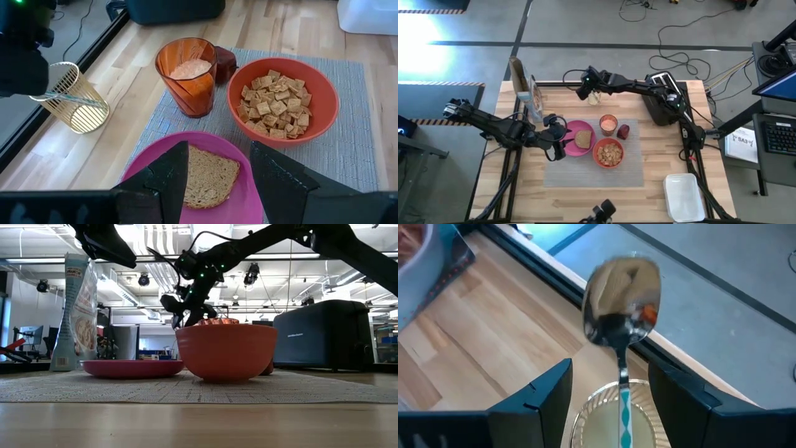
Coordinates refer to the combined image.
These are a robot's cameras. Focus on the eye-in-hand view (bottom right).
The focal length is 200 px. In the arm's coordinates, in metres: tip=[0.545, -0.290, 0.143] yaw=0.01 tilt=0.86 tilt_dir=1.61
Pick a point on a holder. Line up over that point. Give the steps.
Holder: at (603, 423)
Where the gripper would land: (609, 411)
Error right in the picture ≈ -0.007 m
Error up in the picture ≈ -0.013 m
Picture right, in the arm's axes = (cos(yaw), sin(yaw)) = (cos(0.01), sin(0.01)) = (1.000, 0.010)
Picture up, in the arm's axes = (-sin(yaw), cos(yaw)) = (-0.010, 1.000)
Move = error right * picture right + error up * picture up = -0.007 * (1.000, 0.010) + (-0.013) * (-0.010, 1.000) = (-0.007, -0.013) m
New position = tip + move = (0.545, -0.290) + (-0.007, -0.013) = (0.538, -0.303) m
Length of the move = sqrt((-0.007)^2 + (-0.013)^2) = 0.015 m
Lined up to begin with (within 0.02 m)? 0.015 < 0.02, so yes
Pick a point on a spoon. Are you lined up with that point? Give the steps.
Spoon: at (620, 323)
Where the gripper would land: (609, 411)
Error right in the picture ≈ 0.005 m
Error up in the picture ≈ 0.036 m
Picture right, in the arm's axes = (cos(yaw), sin(yaw)) = (cos(0.01), sin(0.01)) = (1.000, 0.010)
Picture up, in the arm's axes = (-sin(yaw), cos(yaw)) = (-0.010, 1.000)
Move = error right * picture right + error up * picture up = 0.005 * (1.000, 0.010) + 0.036 * (-0.010, 1.000) = (0.005, 0.036) m
New position = tip + move = (0.545, -0.290) + (0.005, 0.036) = (0.550, -0.254) m
Length of the move = sqrt(0.005^2 + 0.036^2) = 0.036 m
Lined up (within 0.02 m)? 0.036 >= 0.02, so no
